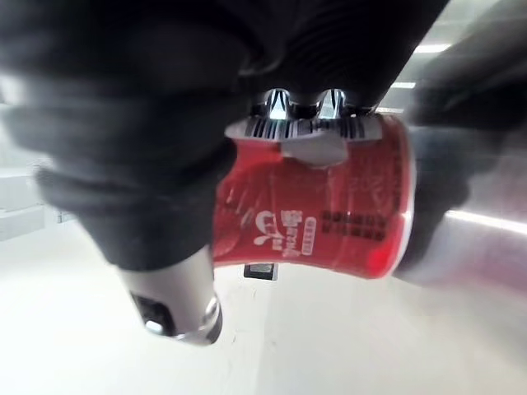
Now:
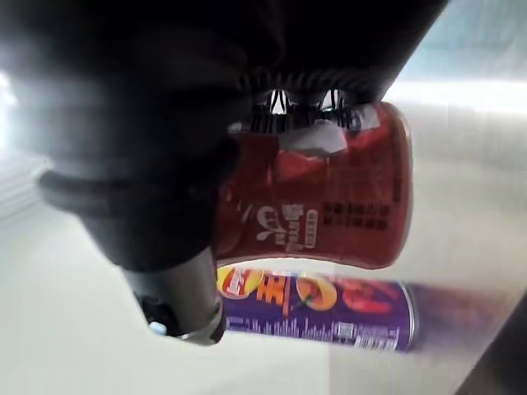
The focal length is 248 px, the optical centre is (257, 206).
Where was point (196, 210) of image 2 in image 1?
on the gripper
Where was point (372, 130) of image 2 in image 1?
moved
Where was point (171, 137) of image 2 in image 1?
on the gripper
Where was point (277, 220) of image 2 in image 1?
moved
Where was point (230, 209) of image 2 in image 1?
moved
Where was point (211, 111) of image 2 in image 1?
on the gripper
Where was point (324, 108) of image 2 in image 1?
on the gripper
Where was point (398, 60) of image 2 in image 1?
on the gripper
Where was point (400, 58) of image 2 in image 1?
on the gripper
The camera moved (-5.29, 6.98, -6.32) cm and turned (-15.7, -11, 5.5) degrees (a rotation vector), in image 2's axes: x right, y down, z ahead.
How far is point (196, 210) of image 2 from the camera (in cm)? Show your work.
Same point in image 1: it moves with the camera, so can't triangulate
Depth by eye ≈ 6.2 cm
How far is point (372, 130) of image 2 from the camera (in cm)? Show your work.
Same point in image 1: it moved, so can't triangulate
Depth by eye ≈ 8.4 cm
